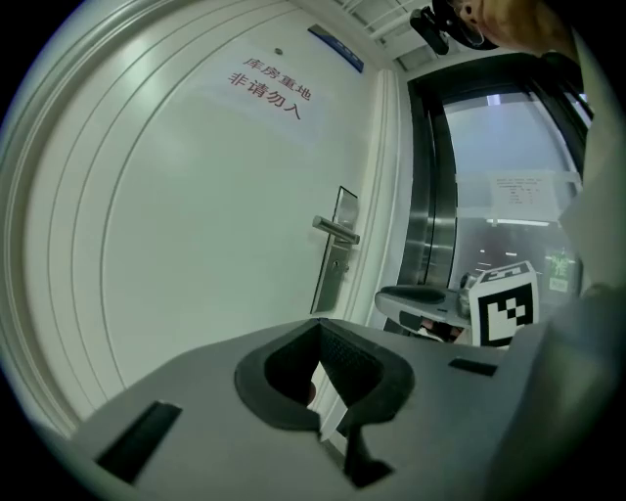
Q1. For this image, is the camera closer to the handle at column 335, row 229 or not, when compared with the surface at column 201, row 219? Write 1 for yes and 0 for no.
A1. 0

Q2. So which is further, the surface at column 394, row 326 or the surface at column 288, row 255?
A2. the surface at column 394, row 326

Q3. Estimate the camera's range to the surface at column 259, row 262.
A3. 27.0 centimetres

